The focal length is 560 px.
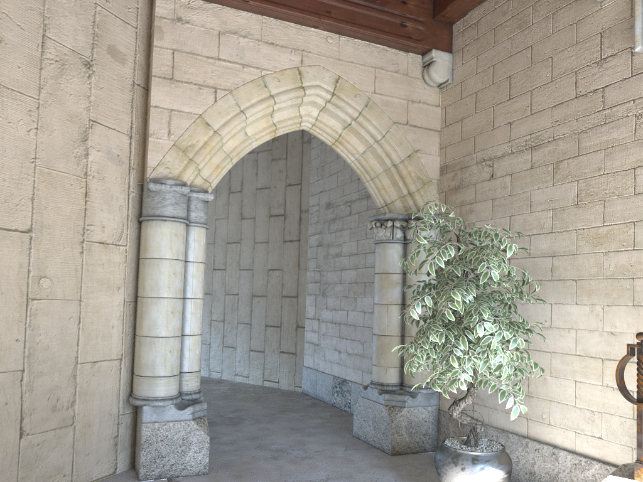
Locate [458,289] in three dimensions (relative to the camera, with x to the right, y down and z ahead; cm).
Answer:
(66, 11, 268)

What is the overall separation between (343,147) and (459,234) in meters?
1.40

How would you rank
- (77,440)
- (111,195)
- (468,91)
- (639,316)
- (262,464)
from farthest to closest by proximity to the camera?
(468,91)
(262,464)
(111,195)
(77,440)
(639,316)

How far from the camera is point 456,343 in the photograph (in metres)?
2.70

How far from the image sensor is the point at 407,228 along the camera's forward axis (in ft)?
13.7

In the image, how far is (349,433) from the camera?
4500 millimetres

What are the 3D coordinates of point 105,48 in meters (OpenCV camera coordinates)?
(-1.25, -1.26, 3.21)

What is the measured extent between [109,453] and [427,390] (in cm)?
216

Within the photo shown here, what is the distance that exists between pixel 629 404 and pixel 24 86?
3341 millimetres

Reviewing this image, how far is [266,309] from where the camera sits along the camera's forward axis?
269 inches

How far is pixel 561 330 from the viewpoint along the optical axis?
10.2 feet

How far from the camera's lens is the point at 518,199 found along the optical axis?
136 inches

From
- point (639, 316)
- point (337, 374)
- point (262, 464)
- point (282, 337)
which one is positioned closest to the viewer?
point (639, 316)

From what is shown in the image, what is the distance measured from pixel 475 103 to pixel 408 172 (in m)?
0.66

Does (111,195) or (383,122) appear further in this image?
(383,122)

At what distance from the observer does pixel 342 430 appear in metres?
4.58

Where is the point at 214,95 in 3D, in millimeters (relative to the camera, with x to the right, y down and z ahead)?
(-678, -1085, 3523)

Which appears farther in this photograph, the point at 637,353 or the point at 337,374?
the point at 337,374

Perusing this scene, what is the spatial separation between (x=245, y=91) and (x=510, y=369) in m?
2.34

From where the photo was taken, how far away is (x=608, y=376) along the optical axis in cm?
282

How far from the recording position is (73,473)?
3016 millimetres

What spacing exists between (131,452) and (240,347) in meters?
3.63

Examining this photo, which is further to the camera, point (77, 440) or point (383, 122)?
point (383, 122)
